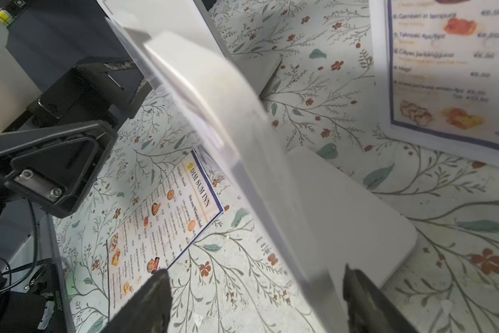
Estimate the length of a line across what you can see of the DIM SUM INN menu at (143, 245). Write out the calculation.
Actual span ≈ 19.5 cm
Edge pixels: (108, 282), (208, 179)
Span in pixels = sqrt((208 - 108)^2 + (282 - 179)^2) = 144 px
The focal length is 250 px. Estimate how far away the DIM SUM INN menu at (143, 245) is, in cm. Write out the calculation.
Distance from the camera = focal length * actual span / span in pixels = 250 * 19.5 / 144 = 33.9 cm
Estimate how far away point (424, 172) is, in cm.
21.8
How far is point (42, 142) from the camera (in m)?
0.171
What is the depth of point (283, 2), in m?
0.509
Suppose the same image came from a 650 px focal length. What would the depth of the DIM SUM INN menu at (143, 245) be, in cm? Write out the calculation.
Distance from the camera = focal length * actual span / span in pixels = 650 * 19.5 / 144 = 88.0 cm
